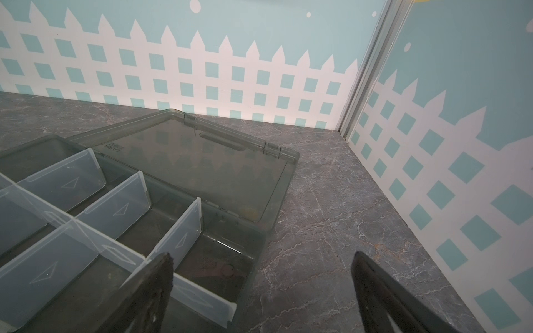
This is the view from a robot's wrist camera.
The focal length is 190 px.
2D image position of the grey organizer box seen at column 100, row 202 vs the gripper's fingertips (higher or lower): Higher
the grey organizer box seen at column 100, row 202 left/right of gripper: Left
